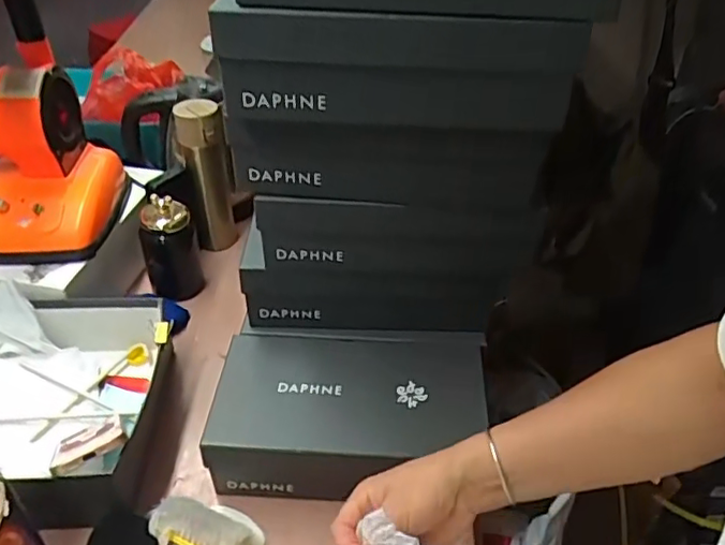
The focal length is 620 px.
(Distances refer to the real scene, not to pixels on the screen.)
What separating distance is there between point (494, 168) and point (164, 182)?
0.515 meters

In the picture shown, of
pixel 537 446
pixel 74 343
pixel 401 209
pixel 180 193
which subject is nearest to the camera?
pixel 537 446

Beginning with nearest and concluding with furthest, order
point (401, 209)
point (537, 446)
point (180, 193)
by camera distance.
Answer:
point (537, 446) < point (401, 209) < point (180, 193)

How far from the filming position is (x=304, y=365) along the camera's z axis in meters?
0.710

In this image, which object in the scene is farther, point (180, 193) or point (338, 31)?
point (180, 193)

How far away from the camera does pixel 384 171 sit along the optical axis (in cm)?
60.2

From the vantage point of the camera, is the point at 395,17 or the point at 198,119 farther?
the point at 198,119

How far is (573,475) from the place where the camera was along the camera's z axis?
1.498 ft

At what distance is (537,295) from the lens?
1150mm

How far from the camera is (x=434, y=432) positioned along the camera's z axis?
2.131 ft

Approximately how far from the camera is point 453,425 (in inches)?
25.85

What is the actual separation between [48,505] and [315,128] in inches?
17.98

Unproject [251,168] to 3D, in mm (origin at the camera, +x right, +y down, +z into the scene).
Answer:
(-109, -102, 615)

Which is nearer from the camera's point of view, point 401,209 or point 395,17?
point 395,17

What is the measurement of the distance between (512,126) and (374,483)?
322 millimetres

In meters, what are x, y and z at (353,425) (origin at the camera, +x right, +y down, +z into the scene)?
(-0.009, 0.159, 0.650)

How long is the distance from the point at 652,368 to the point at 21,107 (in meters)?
0.760

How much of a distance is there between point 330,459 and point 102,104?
0.729m

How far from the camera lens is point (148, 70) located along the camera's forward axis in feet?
3.533

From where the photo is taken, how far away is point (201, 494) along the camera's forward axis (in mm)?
703

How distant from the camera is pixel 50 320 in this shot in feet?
2.599

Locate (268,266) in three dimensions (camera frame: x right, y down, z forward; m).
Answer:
(-0.103, -0.006, 0.688)

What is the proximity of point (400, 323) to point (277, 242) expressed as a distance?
7.15 inches
